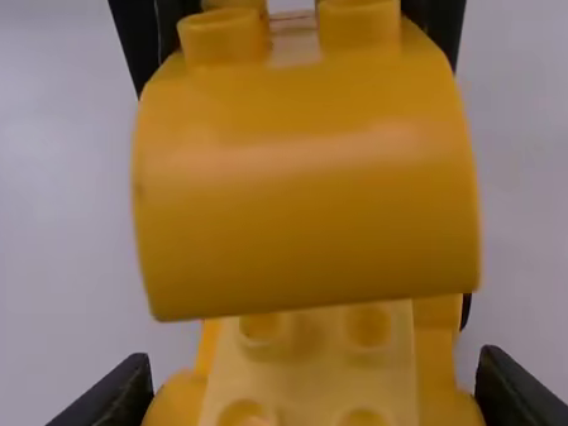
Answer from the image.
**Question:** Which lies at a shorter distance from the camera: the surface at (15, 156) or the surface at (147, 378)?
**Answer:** the surface at (147, 378)

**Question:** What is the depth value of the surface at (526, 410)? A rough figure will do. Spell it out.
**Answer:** seven centimetres

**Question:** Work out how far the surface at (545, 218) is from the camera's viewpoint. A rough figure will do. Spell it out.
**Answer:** fourteen centimetres

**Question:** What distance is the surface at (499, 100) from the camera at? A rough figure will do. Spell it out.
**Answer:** nineteen centimetres

